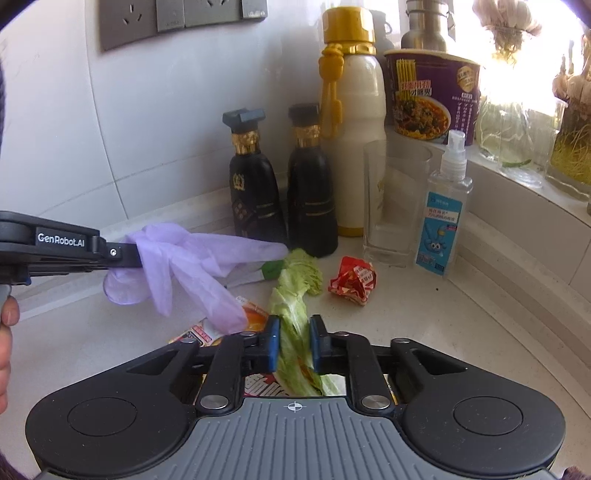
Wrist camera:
closer to viewer the lettuce leaf at pixel (296, 295) vs the worktop at pixel (425, 318): the lettuce leaf
further back: point (279, 224) or point (419, 333): point (279, 224)
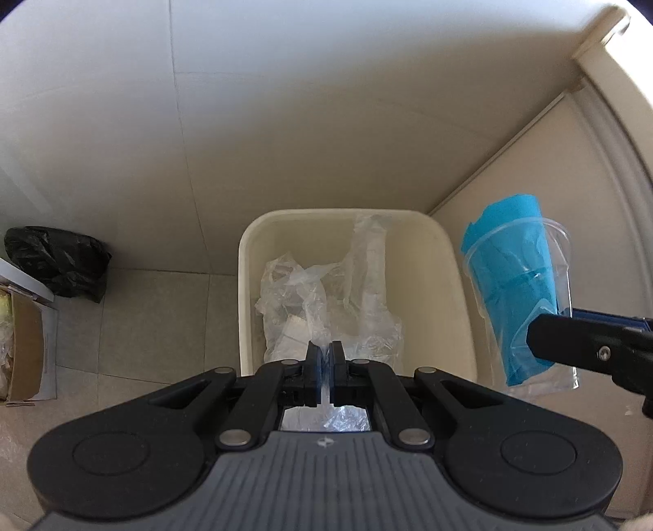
closer to viewer point (411, 181) vs the pale wall at pixel (286, 102): the pale wall at pixel (286, 102)
further back: point (238, 44) or the cream bin at pixel (457, 286): the cream bin at pixel (457, 286)
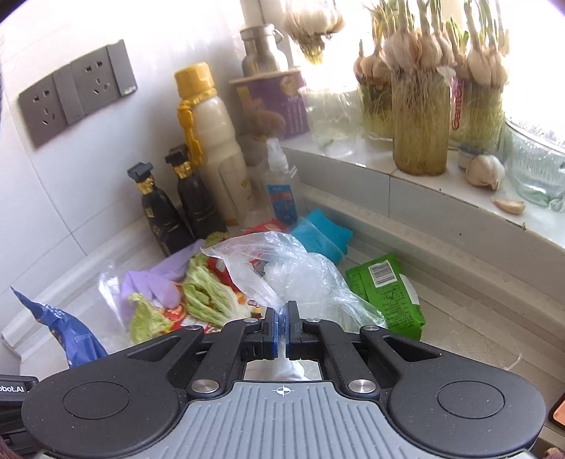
closer to viewer point (294, 219) vs point (322, 20): point (322, 20)
